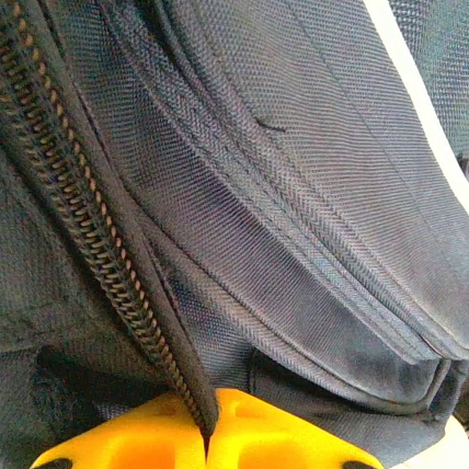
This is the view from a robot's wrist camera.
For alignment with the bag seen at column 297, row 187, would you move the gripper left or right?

right

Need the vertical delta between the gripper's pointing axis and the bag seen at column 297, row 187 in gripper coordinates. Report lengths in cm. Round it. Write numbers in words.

four centimetres up

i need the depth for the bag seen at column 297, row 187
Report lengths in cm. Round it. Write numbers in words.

nine centimetres

